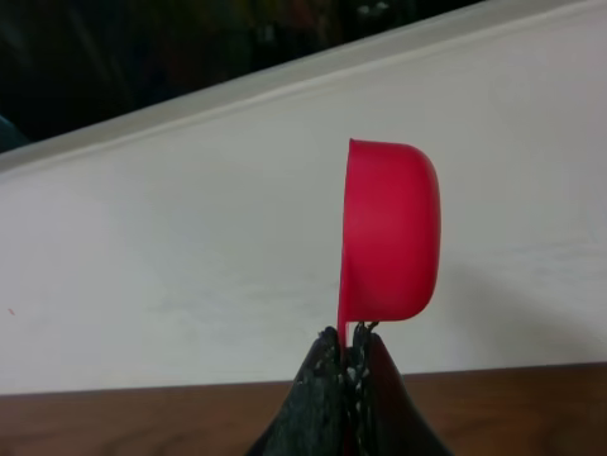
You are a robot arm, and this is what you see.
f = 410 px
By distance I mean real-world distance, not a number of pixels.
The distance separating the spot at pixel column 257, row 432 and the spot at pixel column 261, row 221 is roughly 26 cm.
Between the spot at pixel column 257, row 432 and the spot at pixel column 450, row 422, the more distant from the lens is the spot at pixel column 257, row 432.
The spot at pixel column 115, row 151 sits 47 cm from the camera.
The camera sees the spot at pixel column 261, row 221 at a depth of 45 cm.
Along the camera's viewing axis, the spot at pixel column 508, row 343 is 44 cm out.
